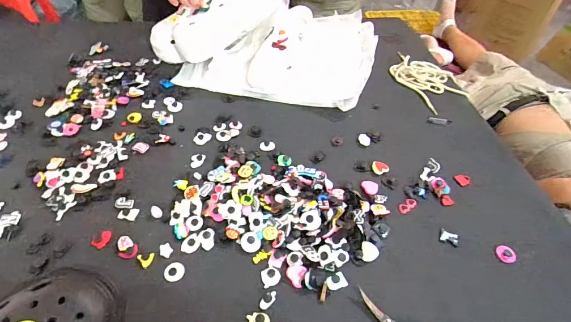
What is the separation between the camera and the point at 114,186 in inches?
20.77

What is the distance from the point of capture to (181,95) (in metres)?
0.687

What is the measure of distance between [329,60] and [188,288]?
1.693 feet

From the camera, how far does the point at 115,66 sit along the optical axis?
2.435 feet

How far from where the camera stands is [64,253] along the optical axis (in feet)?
1.482

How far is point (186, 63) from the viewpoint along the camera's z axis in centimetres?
76.4

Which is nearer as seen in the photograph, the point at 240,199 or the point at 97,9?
the point at 240,199

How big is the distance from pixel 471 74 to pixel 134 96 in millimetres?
1304

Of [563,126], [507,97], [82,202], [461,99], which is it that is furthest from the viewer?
[507,97]

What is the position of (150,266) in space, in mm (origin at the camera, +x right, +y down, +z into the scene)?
(-184, 144, 441)

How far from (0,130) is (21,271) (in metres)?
0.322

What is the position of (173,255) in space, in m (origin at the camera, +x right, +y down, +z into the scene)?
(-0.157, 0.133, 0.452)

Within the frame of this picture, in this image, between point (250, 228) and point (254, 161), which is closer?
point (250, 228)

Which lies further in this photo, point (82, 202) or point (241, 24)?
point (241, 24)

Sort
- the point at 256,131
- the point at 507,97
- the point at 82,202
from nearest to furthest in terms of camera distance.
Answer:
the point at 82,202 < the point at 256,131 < the point at 507,97

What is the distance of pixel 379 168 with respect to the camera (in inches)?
22.34

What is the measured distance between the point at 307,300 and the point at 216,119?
1.281 feet

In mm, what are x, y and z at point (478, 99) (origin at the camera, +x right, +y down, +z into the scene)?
(661, -211, 1108)

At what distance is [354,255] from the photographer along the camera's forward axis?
1.497 feet

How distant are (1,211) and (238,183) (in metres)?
0.358

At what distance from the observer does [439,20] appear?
1702 mm

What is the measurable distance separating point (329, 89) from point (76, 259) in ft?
1.744

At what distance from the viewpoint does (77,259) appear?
1.467ft
